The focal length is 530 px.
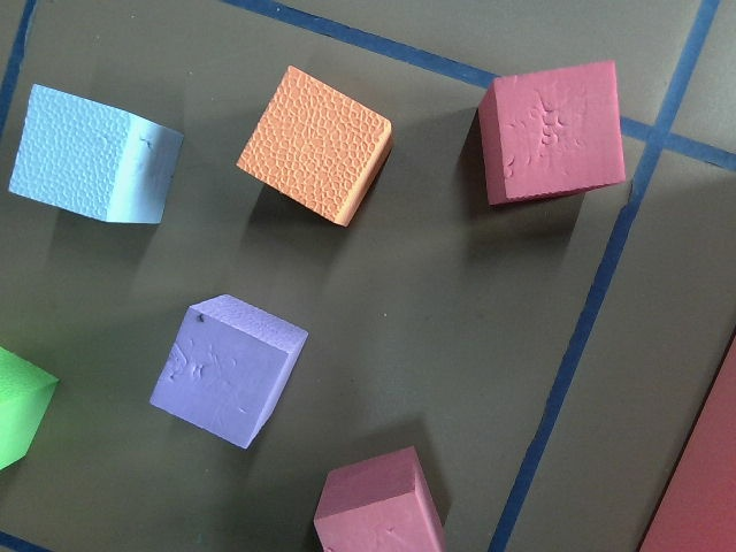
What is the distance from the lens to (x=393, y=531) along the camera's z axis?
290 millimetres

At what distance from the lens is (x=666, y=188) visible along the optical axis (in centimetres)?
32.3

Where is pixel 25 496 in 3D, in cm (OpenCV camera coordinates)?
(-23.7, 15.3, 36.5)

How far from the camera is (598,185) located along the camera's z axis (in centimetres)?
27.1

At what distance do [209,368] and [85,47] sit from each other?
0.743 ft

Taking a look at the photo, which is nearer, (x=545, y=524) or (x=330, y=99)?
(x=330, y=99)

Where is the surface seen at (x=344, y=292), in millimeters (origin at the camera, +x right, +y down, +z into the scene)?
(-16, 12, 340)

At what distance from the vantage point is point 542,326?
0.333 m

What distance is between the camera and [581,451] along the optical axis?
33.7cm

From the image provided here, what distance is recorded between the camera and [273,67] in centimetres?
33.5

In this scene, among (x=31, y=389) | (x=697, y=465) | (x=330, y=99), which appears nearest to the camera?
(x=330, y=99)

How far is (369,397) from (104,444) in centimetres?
18.3

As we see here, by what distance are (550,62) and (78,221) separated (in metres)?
0.317

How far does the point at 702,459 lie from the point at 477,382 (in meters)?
0.136

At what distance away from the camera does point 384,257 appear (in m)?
0.337

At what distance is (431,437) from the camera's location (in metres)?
0.343

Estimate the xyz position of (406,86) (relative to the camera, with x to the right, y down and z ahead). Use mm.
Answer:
(23, -116, 329)

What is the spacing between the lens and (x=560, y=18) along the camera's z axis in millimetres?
320

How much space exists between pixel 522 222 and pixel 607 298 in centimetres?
7.1

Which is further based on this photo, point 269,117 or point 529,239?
point 529,239

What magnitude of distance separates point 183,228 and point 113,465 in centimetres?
16.8

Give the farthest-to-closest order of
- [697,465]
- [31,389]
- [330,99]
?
1. [31,389]
2. [697,465]
3. [330,99]
